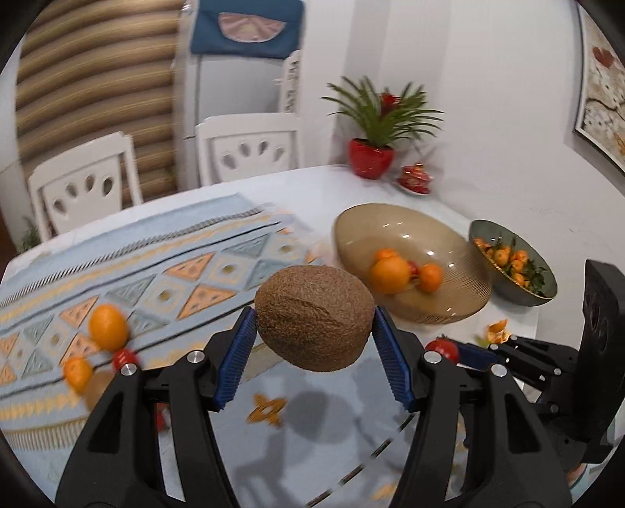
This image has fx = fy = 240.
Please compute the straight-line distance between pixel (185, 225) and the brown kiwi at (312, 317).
39.7 cm
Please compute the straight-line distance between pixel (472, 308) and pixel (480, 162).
53.3 cm
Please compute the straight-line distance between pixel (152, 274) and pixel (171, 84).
158.9 cm
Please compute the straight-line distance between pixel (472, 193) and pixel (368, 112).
40.8 cm
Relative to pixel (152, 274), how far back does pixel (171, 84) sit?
83.4 cm
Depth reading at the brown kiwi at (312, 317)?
10.1 cm
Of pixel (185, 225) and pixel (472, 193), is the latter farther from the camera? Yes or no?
yes
